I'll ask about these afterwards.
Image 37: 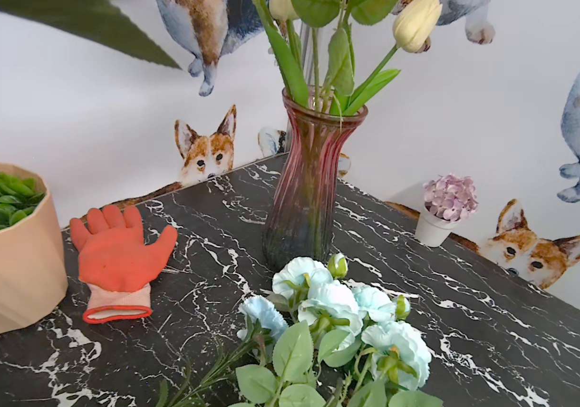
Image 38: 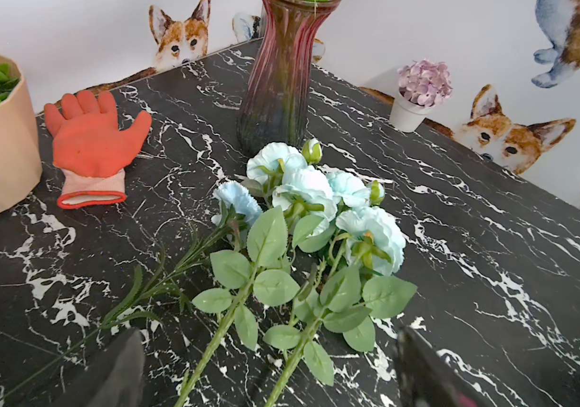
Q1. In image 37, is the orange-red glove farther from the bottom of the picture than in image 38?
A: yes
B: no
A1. B: no

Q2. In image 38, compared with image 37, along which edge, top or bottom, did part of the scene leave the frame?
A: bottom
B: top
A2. B: top

